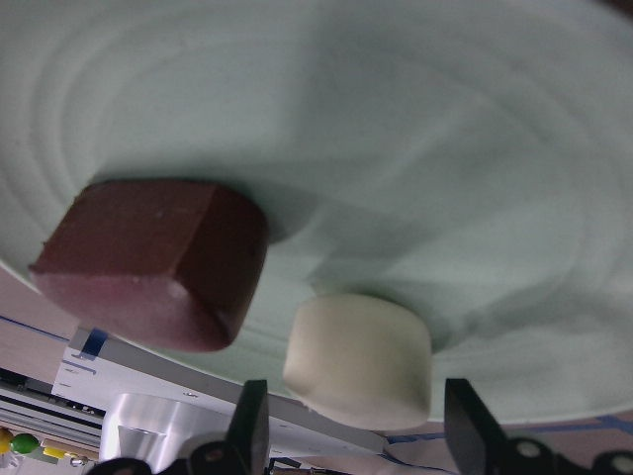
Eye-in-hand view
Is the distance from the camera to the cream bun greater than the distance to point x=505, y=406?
no

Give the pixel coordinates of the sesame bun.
not in frame

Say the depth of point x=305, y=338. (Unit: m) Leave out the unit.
0.149

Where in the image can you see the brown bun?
x=159, y=261

